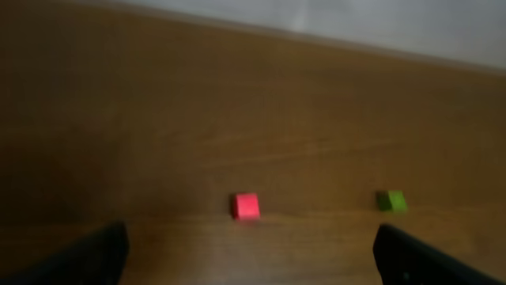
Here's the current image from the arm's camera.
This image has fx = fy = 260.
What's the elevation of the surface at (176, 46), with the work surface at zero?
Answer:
About 0.000 m
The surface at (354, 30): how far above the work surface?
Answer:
About 0.031 m
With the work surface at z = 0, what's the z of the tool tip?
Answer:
About 0.232 m
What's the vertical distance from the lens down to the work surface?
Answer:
About 0.330 m
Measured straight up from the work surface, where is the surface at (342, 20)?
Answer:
About 0.047 m
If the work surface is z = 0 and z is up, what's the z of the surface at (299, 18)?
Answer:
About 0.032 m
